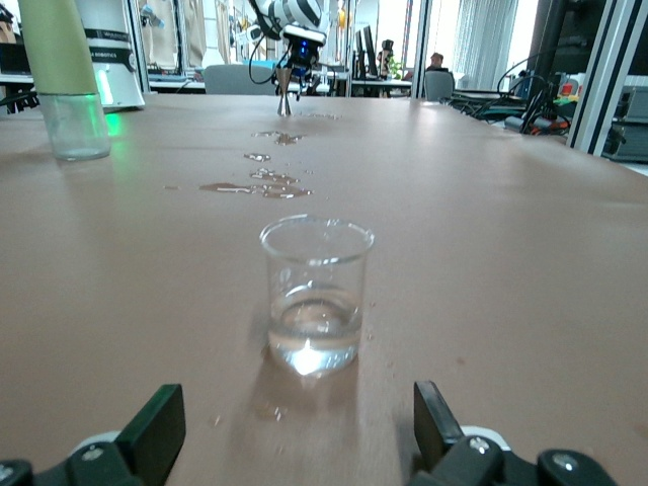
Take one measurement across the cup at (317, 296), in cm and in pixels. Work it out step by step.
Actual size ≈ 5.8 cm
Endpoints: (269, 290), (362, 303)
Size in the image = sqrt((362 - 269)^2 + (303 - 290)^2) = 94 px
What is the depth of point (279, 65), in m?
1.026
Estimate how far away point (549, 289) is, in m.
0.259
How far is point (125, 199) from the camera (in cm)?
39.4
